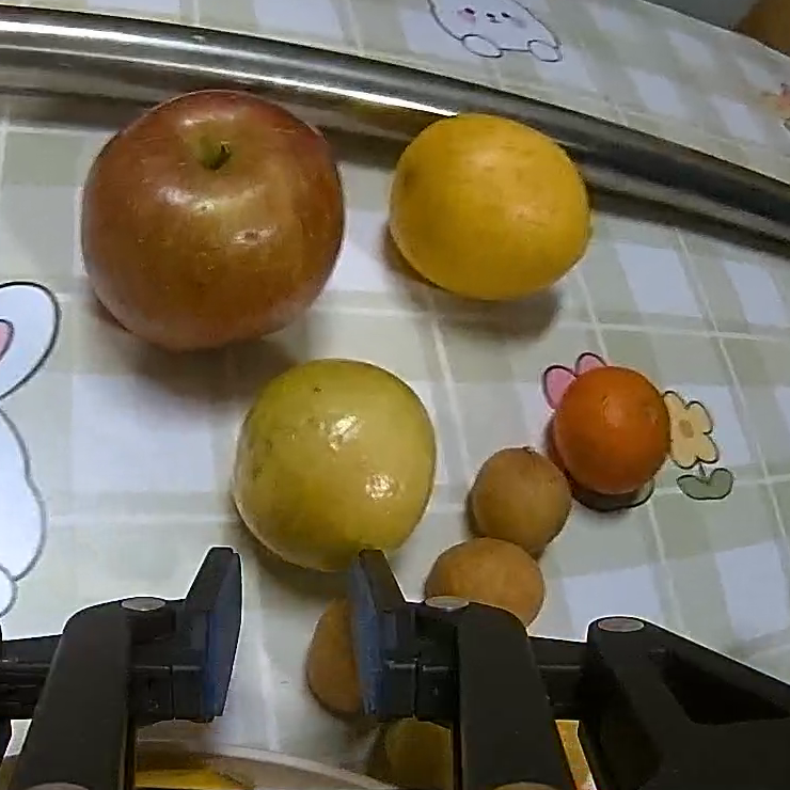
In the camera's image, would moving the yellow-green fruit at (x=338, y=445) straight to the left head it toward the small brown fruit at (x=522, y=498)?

no

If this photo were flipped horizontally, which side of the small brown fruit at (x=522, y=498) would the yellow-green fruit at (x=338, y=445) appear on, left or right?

right

